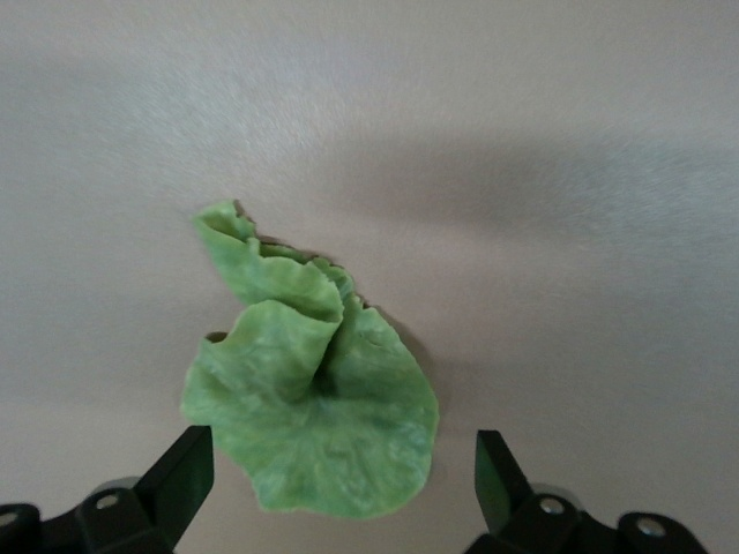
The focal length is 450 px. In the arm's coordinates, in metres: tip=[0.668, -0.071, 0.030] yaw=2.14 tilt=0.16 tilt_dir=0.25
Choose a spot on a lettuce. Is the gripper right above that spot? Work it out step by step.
Lettuce: pixel (314, 397)
Spot straight below the gripper: (353, 406)
Error right in the image: about -0.017 m
Error up in the image: about 0.004 m
Image right, in the arm's axes = (cos(yaw), sin(yaw)) = (cos(2.14), sin(2.14)) = (-0.539, 0.842)
Image up, in the arm's axes = (-sin(yaw), cos(yaw)) = (-0.842, -0.539)
Move = error right * image right + error up * image up = -0.017 * (-0.539, 0.842) + 0.004 * (-0.842, -0.539) = (0.006, -0.016) m
Goal = tip + move = (0.668, -0.071) + (0.006, -0.016) = (0.674, -0.087) m
Length of the move = sqrt(0.006^2 + (-0.016)^2) = 0.017 m
Lined up (within 0.02 m)? 0.017 < 0.02, so yes
